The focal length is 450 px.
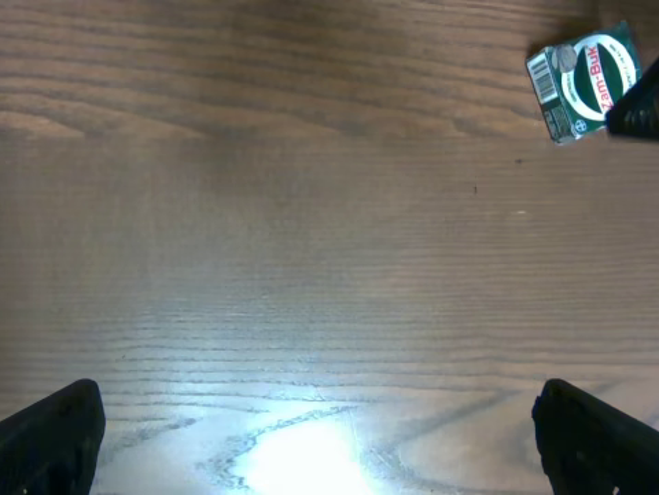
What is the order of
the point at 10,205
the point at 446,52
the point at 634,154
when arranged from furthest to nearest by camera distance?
the point at 634,154
the point at 446,52
the point at 10,205

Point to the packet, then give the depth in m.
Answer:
(581, 84), 0.294 m

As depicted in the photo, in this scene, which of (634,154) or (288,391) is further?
(634,154)

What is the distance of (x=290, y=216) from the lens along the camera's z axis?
29.4 cm

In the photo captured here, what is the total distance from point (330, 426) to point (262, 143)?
19.5 cm

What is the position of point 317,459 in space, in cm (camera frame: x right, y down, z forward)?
(-0.8, 14.5, 30.2)

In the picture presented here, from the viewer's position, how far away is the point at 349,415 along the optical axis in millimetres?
305

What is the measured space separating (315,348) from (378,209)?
102mm

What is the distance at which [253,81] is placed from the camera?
287 mm

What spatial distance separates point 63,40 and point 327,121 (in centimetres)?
17.1

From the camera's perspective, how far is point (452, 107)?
309 millimetres

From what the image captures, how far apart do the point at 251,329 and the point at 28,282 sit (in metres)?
0.142

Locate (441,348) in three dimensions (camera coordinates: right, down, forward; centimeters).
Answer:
(7.8, 7.1, 31.3)

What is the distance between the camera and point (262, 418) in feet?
0.969

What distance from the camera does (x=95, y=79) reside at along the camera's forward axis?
0.272 metres

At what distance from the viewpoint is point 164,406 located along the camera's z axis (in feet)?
0.936

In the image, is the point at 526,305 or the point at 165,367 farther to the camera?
the point at 526,305

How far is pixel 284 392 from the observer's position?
297 millimetres

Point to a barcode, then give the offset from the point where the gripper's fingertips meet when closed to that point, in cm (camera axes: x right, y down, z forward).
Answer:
(544,76), offset (14.9, -15.0, 21.0)
